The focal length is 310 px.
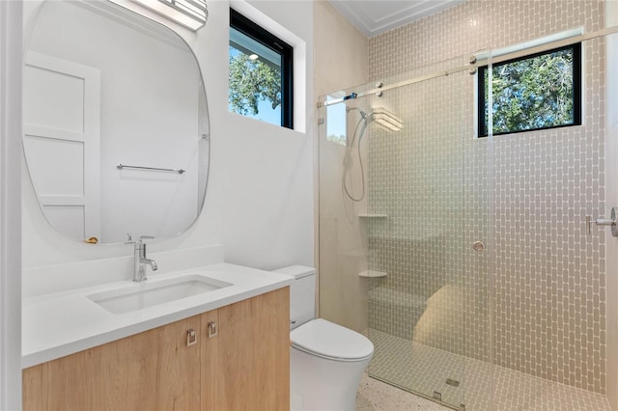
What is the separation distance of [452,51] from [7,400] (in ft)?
9.66

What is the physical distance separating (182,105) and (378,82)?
134cm

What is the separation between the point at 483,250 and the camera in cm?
180

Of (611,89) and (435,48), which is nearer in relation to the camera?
(611,89)

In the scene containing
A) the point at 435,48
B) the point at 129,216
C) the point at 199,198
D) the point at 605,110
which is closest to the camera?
the point at 129,216

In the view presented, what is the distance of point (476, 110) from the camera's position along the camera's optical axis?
6.14 ft

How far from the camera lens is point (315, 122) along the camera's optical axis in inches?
89.2

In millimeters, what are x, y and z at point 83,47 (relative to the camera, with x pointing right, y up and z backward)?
(-849, 594, -1153)

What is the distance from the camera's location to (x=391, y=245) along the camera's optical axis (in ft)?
7.24

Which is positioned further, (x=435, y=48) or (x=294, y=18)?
(x=435, y=48)

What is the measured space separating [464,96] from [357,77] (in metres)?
1.15

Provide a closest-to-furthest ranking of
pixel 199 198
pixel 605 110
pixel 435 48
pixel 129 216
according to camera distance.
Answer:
pixel 129 216, pixel 199 198, pixel 605 110, pixel 435 48

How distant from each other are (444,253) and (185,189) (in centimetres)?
159

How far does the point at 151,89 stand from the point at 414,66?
2.15 m

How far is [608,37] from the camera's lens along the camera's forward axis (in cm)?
175

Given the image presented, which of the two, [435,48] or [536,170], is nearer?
[536,170]

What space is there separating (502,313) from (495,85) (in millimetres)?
1703

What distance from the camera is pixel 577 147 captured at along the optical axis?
195cm

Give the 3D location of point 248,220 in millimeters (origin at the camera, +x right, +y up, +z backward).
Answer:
(-346, -86, -1759)

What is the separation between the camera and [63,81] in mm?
1098

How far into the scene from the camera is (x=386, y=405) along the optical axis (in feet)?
5.87

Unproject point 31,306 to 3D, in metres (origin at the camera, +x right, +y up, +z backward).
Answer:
(-0.83, -0.30, -0.92)

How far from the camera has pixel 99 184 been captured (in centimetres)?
118
